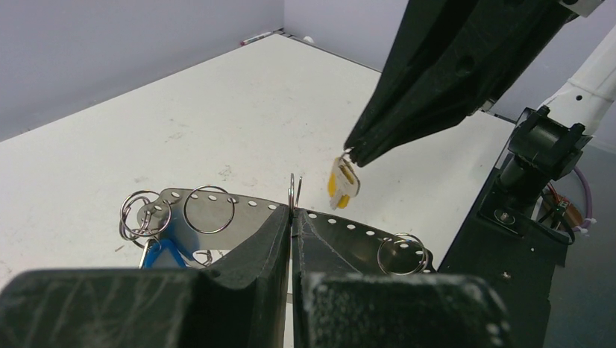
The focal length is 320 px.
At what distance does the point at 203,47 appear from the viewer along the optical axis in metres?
0.851

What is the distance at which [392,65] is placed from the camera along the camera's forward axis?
176 mm

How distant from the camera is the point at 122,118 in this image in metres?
0.627

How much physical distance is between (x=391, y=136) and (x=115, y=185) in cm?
47.3

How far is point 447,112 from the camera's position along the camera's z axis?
198 millimetres

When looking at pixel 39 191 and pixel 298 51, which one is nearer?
pixel 39 191

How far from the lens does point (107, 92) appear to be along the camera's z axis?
705mm

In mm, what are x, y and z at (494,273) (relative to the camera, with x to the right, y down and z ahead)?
(249, 134, 431)

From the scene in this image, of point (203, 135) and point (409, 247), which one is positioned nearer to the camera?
point (409, 247)

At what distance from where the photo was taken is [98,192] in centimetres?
48.9

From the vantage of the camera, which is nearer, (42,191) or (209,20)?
(42,191)

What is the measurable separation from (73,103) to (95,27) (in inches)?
6.31

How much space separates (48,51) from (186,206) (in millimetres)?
648

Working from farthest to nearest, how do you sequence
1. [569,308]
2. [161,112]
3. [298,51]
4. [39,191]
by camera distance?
[298,51], [161,112], [39,191], [569,308]

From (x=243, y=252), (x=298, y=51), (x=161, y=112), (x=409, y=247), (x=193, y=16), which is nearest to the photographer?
(x=243, y=252)

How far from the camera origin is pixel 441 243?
467 millimetres

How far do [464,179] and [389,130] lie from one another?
45.0 cm

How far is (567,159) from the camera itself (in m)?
0.432

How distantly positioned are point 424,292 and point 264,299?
4.5 cm

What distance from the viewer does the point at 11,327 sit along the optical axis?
0.030m

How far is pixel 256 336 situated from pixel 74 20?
750 millimetres

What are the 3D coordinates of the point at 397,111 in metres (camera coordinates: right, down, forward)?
(0.049, -0.034, 0.178)

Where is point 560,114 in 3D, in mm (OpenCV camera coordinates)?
(332, -78, 425)
